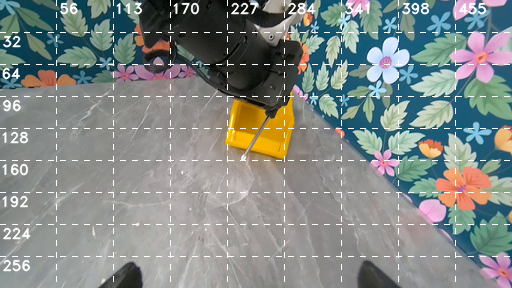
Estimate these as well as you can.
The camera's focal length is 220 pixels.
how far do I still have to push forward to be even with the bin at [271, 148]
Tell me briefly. Looks like 31.0 cm.
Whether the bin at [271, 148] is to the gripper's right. Yes
